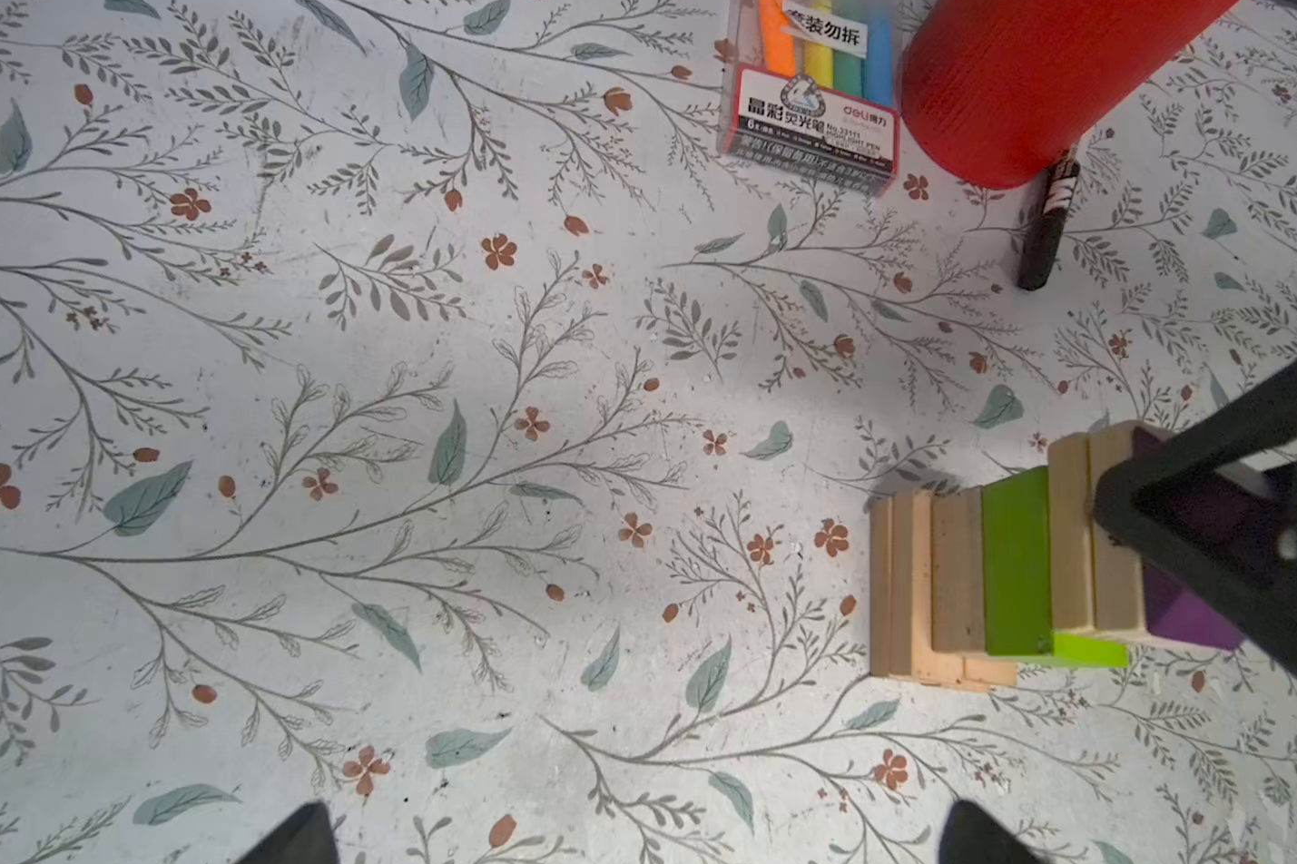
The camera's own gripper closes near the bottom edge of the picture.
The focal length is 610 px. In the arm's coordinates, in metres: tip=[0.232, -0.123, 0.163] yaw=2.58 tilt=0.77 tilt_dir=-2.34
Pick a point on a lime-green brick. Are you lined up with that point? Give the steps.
Lime-green brick: pixel (1017, 567)
Going straight down, the gripper lands at: (553, 745)
Offset right in the image ≈ 0.154 m
Offset up in the image ≈ 0.056 m
Image right, in the arm's axes = (cos(yaw), sin(yaw)) = (cos(2.58), sin(2.58)) = (-0.846, 0.533)
Image up, in the arm's axes = (-sin(yaw), cos(yaw)) = (-0.533, -0.846)
Move = offset right × image right + offset up × image up = 0.154 × (-0.846, 0.533) + 0.056 × (-0.533, -0.846) = (-0.160, 0.035) m
New position = tip + move = (0.232, -0.123) + (-0.160, 0.035) = (0.072, -0.088) m
Length of the move = √((-0.160)² + 0.035²) = 0.164 m
Lined up (within 0.02 m)? 0.164 ≥ 0.02, so no
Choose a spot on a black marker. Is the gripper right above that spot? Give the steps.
Black marker: pixel (1046, 227)
Going straight down, the gripper lands at: (553, 745)
Offset right in the image ≈ 0.263 m
Offset up in the image ≈ 0.246 m
Image right, in the arm's axes = (cos(yaw), sin(yaw)) = (cos(2.58), sin(2.58)) = (-0.846, 0.533)
Image up, in the arm's axes = (-sin(yaw), cos(yaw)) = (-0.533, -0.846)
Move = offset right × image right + offset up × image up = 0.263 × (-0.846, 0.533) + 0.246 × (-0.533, -0.846) = (-0.354, -0.068) m
New position = tip + move = (0.232, -0.123) + (-0.354, -0.068) = (-0.122, -0.191) m
Length of the move = √((-0.354)² + (-0.068)²) = 0.360 m
Lined up (within 0.02 m)? 0.360 ≥ 0.02, so no
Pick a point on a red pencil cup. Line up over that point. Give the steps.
Red pencil cup: pixel (1037, 59)
Going straight down, the gripper lands at: (553, 745)
Offset right in the image ≈ 0.213 m
Offset up in the image ≈ 0.284 m
Image right, in the arm's axes = (cos(yaw), sin(yaw)) = (cos(2.58), sin(2.58)) = (-0.846, 0.533)
Image up, in the arm's axes = (-sin(yaw), cos(yaw)) = (-0.533, -0.846)
Move = offset right × image right + offset up × image up = 0.213 × (-0.846, 0.533) + 0.284 × (-0.533, -0.846) = (-0.332, -0.127) m
New position = tip + move = (0.232, -0.123) + (-0.332, -0.127) = (-0.100, -0.250) m
Length of the move = √((-0.332)² + (-0.127)²) = 0.355 m
Lined up already (within 0.02 m)? 0.355 ≥ 0.02, so no
